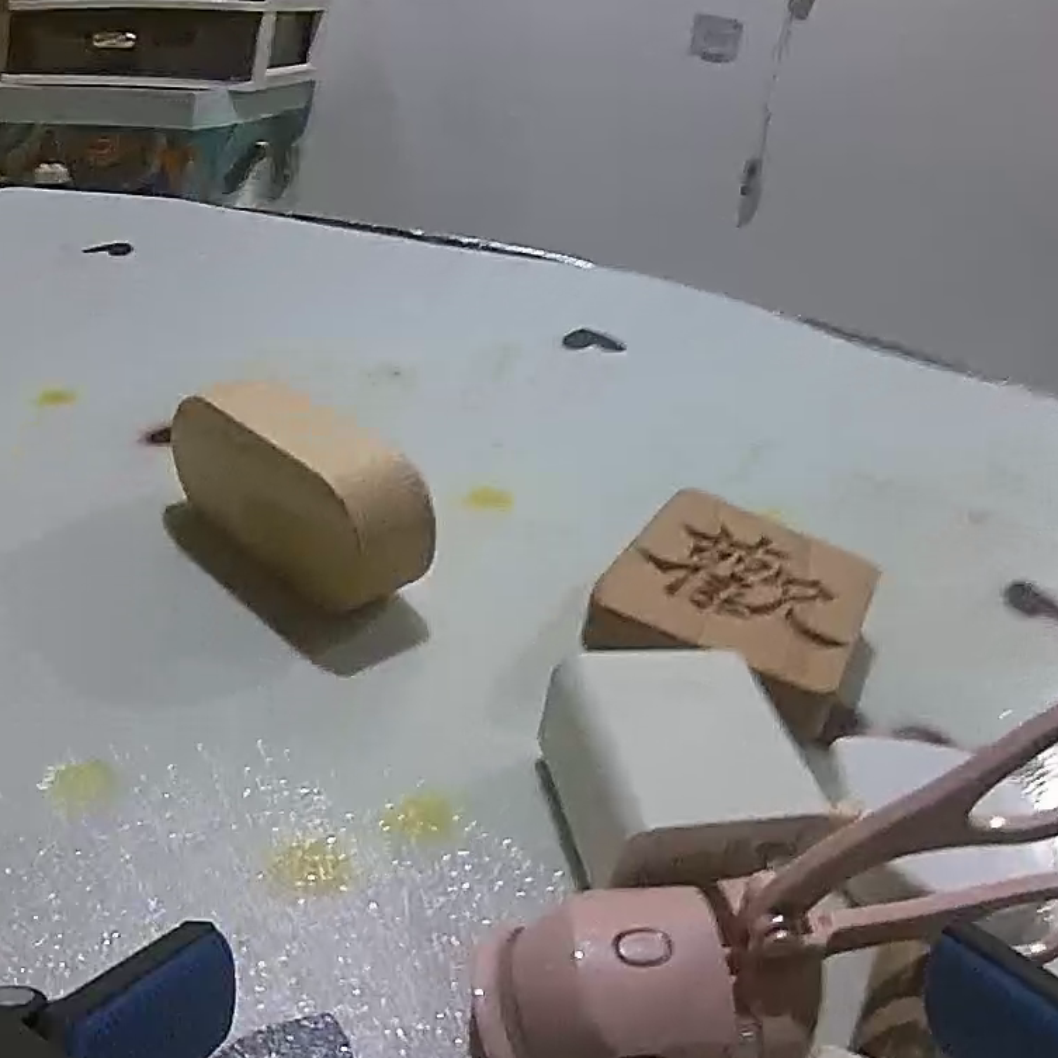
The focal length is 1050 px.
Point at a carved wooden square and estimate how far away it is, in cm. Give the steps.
Pixel: (736, 578)
Edge pixels: (618, 555), (856, 657)
Apparent size = √((856 - 618)² + (657 - 555)²) = 259 px
True size ≈ 6.5 cm
Distance = focal length × true size / apparent size = 1050 × 6.5 / 259 = 26.4 cm
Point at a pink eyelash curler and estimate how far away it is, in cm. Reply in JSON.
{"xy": [654, 996], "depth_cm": 16.1}
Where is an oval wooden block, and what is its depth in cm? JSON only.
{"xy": [299, 493], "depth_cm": 24.2}
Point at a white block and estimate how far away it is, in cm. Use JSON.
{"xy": [665, 760], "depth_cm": 19.7}
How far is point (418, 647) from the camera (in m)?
0.26
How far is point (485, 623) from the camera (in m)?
0.27
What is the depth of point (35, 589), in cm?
24.4
